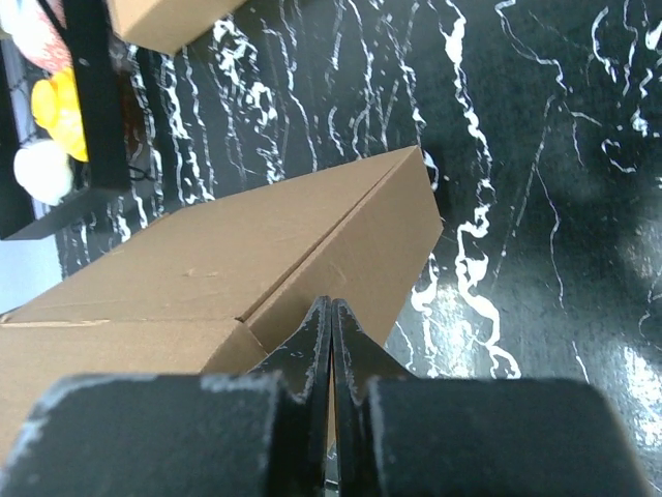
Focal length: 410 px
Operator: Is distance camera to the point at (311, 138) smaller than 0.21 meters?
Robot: Nope.
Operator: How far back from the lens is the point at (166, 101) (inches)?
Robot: 18.4
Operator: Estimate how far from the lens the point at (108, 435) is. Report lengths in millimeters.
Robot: 31
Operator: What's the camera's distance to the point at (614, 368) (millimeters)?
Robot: 247
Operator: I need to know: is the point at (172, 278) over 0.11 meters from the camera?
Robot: Yep.
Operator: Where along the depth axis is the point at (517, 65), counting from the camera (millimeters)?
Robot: 256
